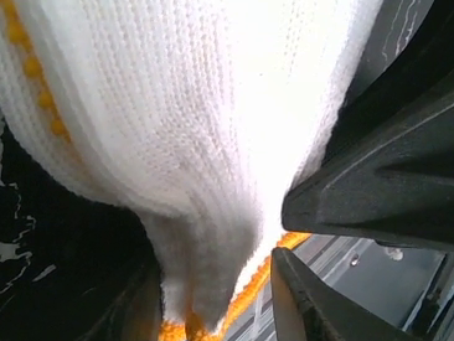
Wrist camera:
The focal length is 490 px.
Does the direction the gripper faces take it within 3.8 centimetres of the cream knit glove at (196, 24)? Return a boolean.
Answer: false
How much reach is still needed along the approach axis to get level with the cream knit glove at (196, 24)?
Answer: roughly 0.2 inches
